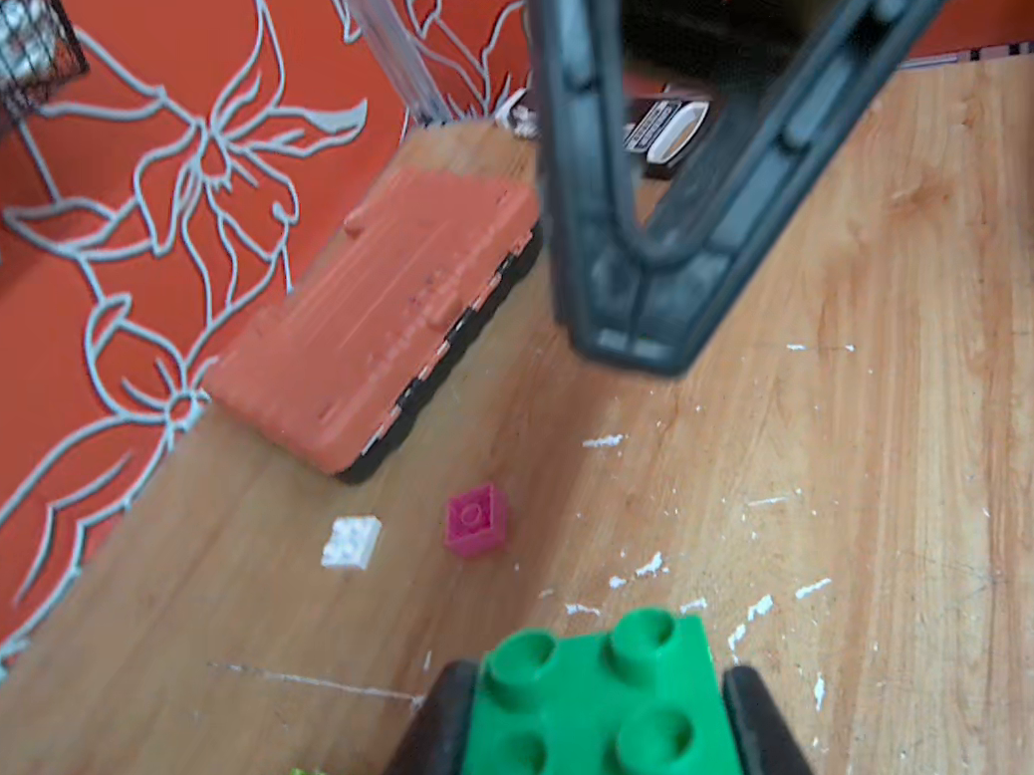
Would cropping away the left half of this picture keep the part of the orange case located at (328, 354) in view?
No
If the picture stays fixed, which way must the frame move to put the orange case located at (328, 354) in the centre, left or right?
Left
